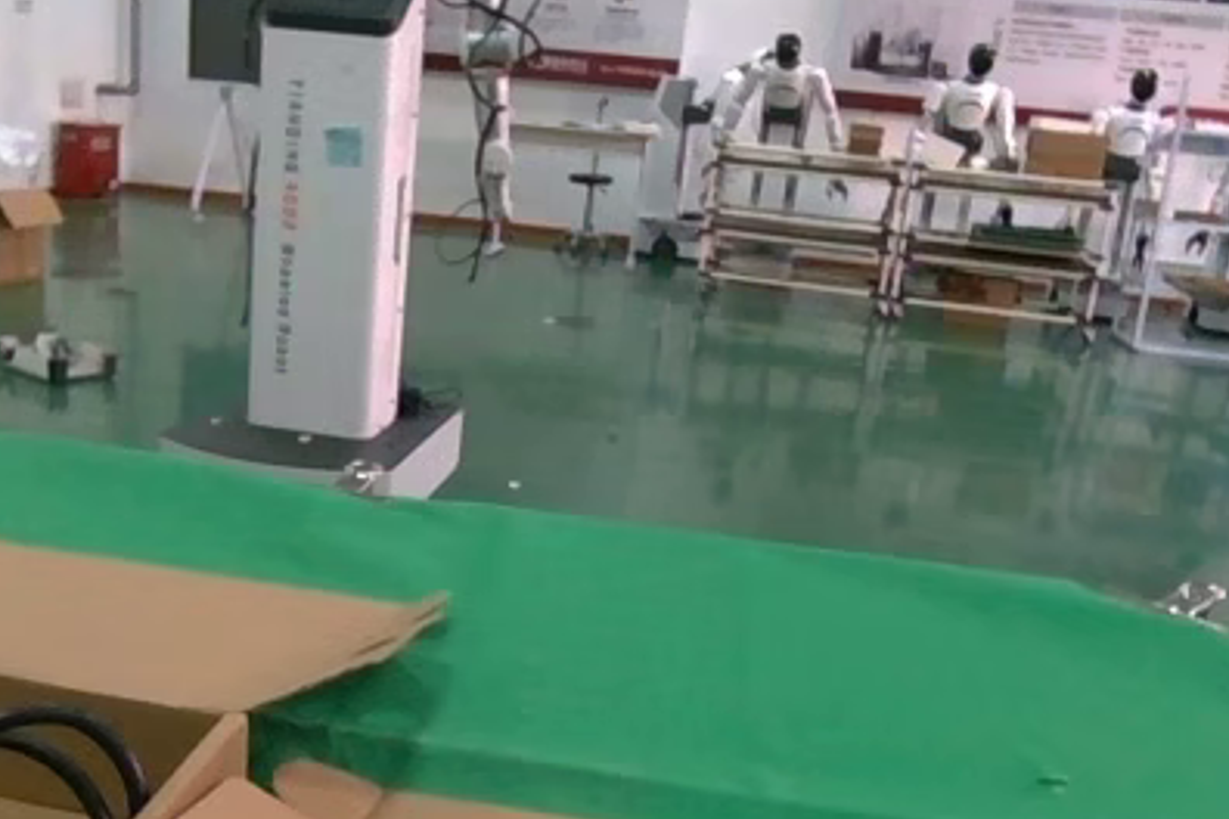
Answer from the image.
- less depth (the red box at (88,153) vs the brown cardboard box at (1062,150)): The brown cardboard box
